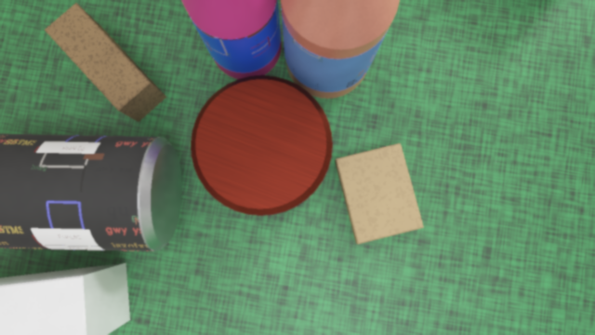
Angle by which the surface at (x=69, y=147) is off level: 44°
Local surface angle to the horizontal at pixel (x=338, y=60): 90°
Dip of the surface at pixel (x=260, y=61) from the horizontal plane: 90°
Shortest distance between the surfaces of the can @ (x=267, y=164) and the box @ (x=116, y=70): 1.4 in
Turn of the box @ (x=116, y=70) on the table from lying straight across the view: 47°
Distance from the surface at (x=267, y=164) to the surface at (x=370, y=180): 2.8 in
